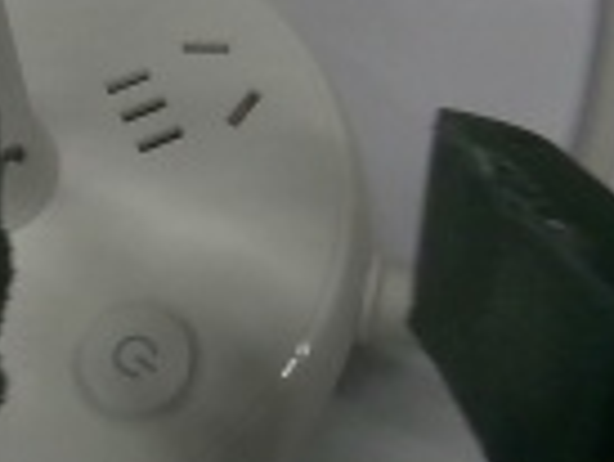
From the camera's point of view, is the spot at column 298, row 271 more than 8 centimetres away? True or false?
True.

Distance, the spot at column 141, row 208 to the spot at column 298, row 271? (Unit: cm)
About 2.5 centimetres.

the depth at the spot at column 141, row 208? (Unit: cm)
About 14.7 centimetres.

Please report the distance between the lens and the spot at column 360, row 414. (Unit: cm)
About 16.7 centimetres.

